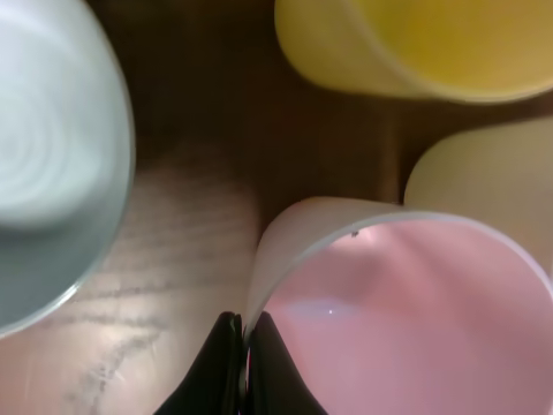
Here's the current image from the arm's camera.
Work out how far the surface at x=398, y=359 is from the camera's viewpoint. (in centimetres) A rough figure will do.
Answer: Roughly 14 centimetres.
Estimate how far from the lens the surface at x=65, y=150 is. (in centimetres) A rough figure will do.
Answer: Roughly 14 centimetres.
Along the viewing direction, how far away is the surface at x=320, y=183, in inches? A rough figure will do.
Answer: Roughly 6 inches.
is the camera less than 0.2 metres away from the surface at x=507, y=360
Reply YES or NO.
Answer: YES.
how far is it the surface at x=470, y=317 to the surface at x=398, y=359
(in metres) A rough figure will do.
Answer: Roughly 0.03 metres.
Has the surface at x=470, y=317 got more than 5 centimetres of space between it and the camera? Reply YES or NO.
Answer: YES.
